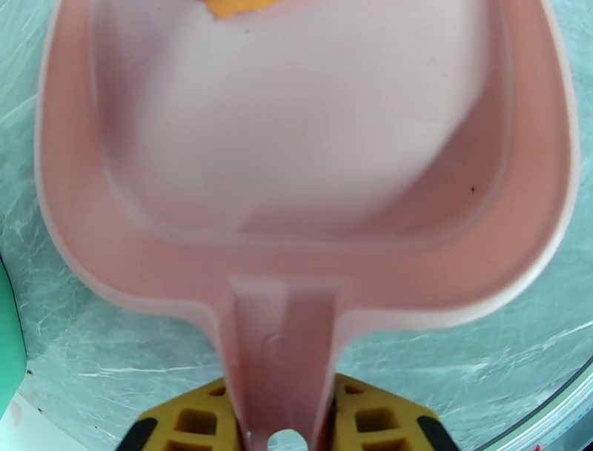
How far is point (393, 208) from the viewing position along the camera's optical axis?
0.080m

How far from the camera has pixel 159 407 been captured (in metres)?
0.066

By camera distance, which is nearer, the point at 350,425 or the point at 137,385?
the point at 350,425

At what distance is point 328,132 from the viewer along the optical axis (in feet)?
0.250

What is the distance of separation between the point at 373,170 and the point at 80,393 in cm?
26.8

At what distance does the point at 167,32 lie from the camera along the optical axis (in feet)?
0.229

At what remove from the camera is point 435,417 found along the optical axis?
0.198ft

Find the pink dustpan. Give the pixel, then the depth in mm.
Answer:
(297,149), 78 mm

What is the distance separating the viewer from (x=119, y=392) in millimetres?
166

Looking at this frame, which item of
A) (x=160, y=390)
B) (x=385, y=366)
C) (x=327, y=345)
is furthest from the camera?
(x=160, y=390)

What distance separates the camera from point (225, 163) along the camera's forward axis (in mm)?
82

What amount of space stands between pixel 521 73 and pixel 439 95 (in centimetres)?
2.7

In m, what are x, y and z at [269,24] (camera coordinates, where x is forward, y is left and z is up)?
(0.068, 0.005, 0.054)

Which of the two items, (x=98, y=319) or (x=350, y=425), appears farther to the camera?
(x=98, y=319)

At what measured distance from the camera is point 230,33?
69mm

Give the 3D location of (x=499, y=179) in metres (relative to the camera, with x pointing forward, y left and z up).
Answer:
(0.069, -0.057, 0.015)

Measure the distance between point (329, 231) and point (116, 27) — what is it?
9.2 cm

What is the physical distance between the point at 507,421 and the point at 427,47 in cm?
24.6
